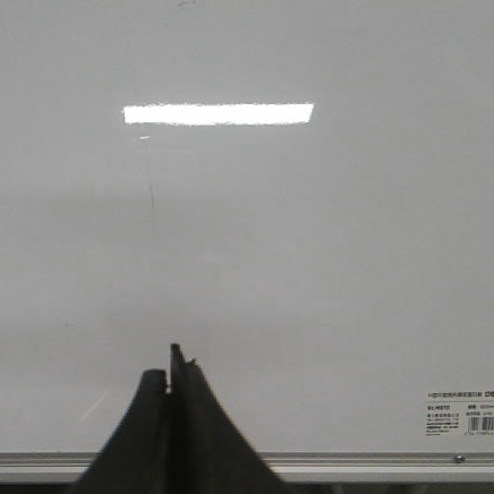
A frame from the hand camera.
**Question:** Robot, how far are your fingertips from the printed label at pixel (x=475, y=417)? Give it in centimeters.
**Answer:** roughly 26.8 centimeters

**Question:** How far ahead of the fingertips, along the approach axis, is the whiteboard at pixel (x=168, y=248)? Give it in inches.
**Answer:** About 7.4 inches along the axis.

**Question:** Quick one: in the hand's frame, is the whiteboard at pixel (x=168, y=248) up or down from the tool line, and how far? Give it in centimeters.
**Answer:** It's 3.0 centimeters down.

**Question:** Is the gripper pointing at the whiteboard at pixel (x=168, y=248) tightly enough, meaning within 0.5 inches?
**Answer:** No

